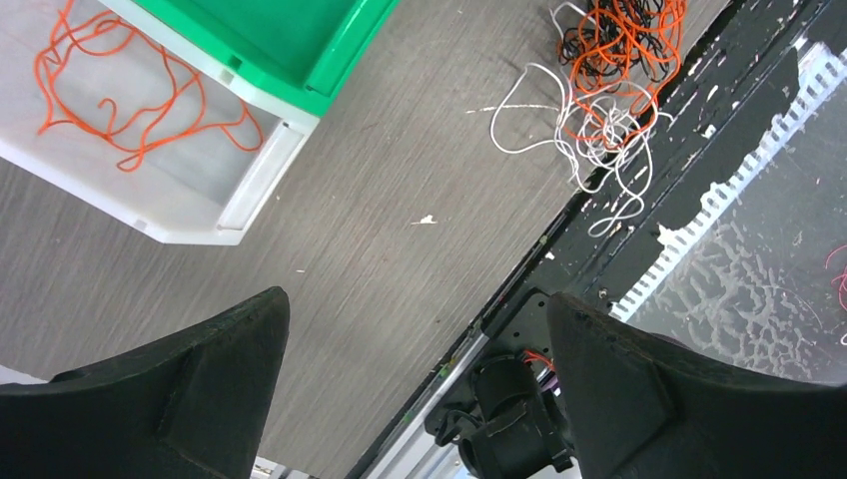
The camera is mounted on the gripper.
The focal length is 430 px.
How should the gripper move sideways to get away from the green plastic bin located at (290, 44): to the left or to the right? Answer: right
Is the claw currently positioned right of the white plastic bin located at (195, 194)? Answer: yes
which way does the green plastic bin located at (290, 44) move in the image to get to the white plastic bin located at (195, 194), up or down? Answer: down
